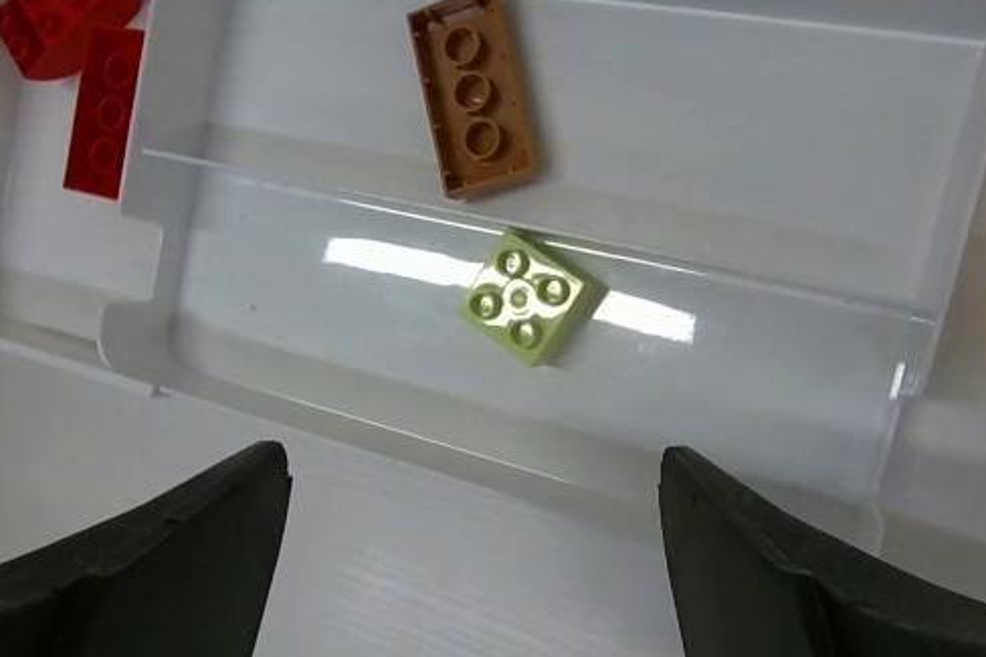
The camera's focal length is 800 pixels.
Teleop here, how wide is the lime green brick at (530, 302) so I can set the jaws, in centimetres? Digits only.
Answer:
3.6
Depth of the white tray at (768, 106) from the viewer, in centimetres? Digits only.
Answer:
24.1
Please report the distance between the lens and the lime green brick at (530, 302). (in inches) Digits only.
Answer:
9.7
